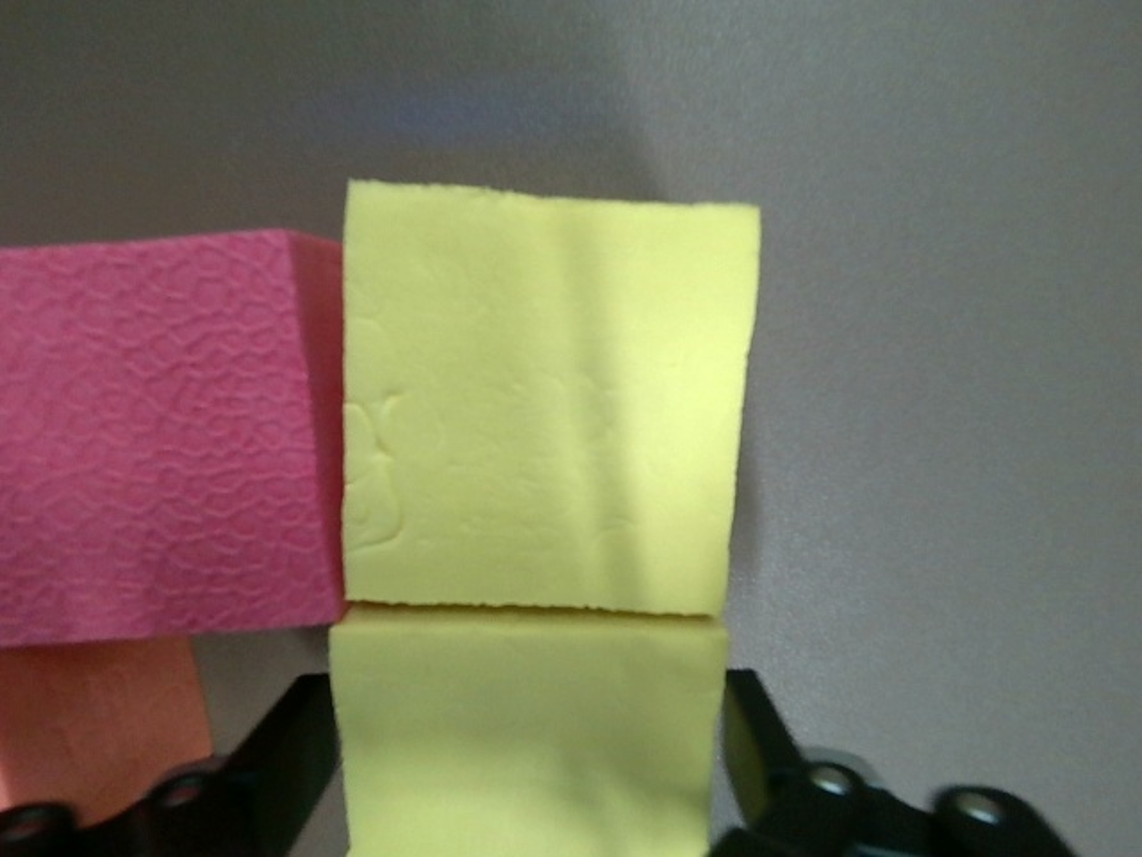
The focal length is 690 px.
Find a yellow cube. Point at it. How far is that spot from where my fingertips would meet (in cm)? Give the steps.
Where the fingertips would meet: at (530, 683), depth ≈ 16.4 cm
Yellow cube: at (529, 748), depth ≈ 11.4 cm
Forward = object depth - fingertip depth = 11.4 - 16.4 = -5.0 cm
Right of the fingertips ≈ 0.3 cm
Down from the fingertips ≈ -0.7 cm
Distance = sqrt(forward^2 + right^2 + down^2) = sqrt((-5.0)^2 + 0.3^2 + (-0.7)^2) = 5.1 cm
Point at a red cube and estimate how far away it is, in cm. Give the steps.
Location: (161, 429)
Edge pixels: (171, 240), (171, 632)
Size in pixels = 632 - 240 = 392 px
Actual size ≈ 6.2 cm
Distance = focal length * actual size / size in pixels = 690 * 6.2 / 392 = 10.9 cm
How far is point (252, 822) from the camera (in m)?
0.09
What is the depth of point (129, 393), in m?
0.10
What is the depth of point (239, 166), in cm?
15.3
